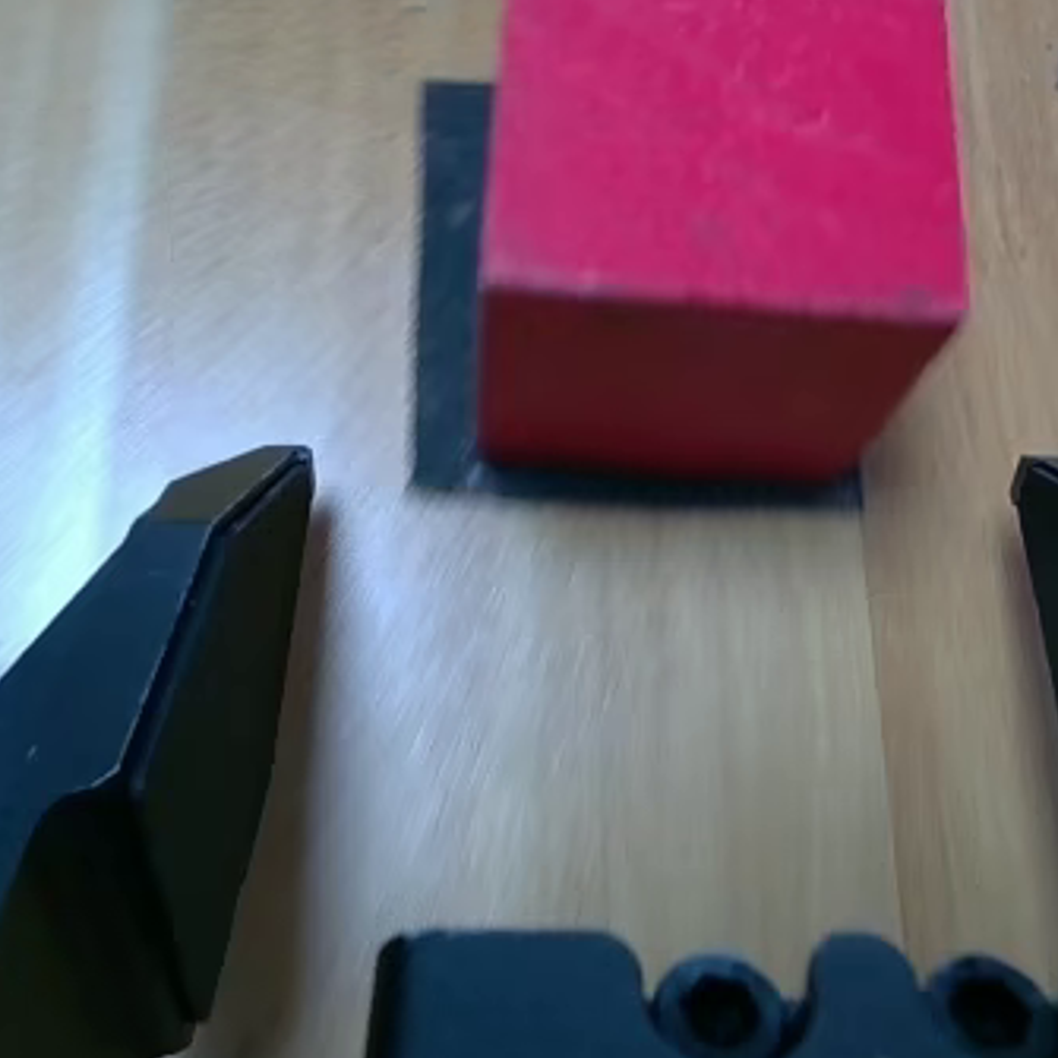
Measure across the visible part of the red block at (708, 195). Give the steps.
Actual span ≈ 4.1 cm
Edges: (489, 178), (964, 216)
Span in pixels = √((964 − 489)² + (216 − 178)²) = 477 px
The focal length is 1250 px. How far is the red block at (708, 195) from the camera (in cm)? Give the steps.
Distance = focal length × actual span ÷ span in pixels = 1250 × 4.1 ÷ 477 = 10.7 cm
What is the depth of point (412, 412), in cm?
14.0
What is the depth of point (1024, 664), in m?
0.134
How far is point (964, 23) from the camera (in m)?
0.167
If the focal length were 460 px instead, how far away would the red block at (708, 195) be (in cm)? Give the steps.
Distance = focal length × actual span ÷ span in pixels = 460 × 4.1 ÷ 477 = 4.0 cm
